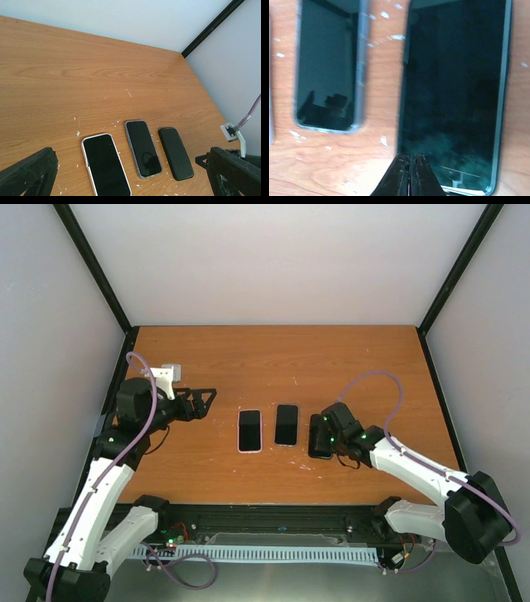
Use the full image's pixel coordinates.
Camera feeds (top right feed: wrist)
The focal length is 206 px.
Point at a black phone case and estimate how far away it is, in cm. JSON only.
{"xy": [505, 71], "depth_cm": 13.6}
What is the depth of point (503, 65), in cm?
13.7
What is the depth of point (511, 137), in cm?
14.5
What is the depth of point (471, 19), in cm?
14.6
